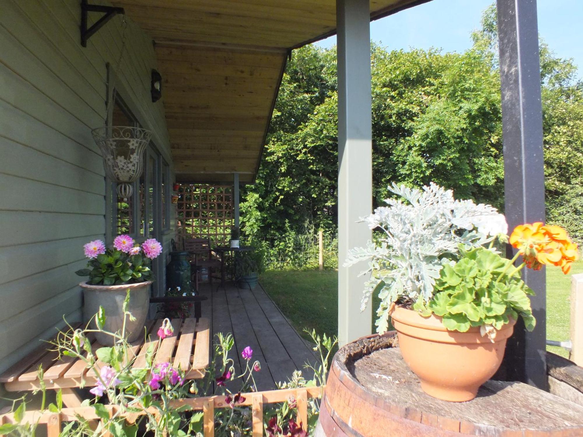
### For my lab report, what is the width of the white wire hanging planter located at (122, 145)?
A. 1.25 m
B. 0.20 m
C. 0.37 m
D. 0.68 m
B.

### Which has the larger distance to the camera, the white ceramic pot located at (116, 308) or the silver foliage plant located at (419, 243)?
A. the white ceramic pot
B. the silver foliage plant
A.

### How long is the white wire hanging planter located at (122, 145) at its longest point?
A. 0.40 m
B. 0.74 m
B.

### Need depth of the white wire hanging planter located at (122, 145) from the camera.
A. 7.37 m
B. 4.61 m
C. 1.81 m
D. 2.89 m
C.

